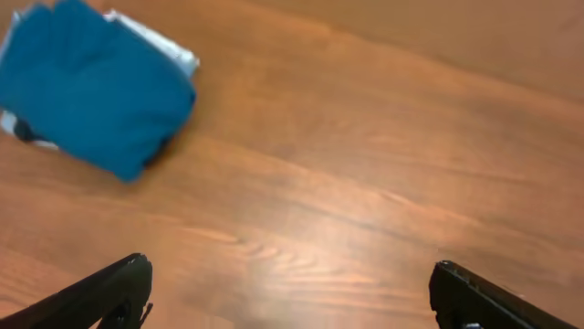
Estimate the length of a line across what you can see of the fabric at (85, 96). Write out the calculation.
Real size ≈ 20.2 cm
Edge pixels: (54, 141), (131, 31)
Size in pixels = √((131 − 54)² + (141 − 31)²) = 134 px
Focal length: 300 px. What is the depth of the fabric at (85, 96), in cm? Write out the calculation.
Depth = focal length × real size ÷ size in pixels = 300 × 20.2 ÷ 134 = 45.2 cm
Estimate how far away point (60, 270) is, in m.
0.455
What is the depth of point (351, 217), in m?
0.543
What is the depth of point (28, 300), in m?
0.436
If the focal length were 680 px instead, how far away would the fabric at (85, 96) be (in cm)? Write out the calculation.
Depth = focal length × real size ÷ size in pixels = 680 × 20.2 ÷ 134 = 102.5 cm
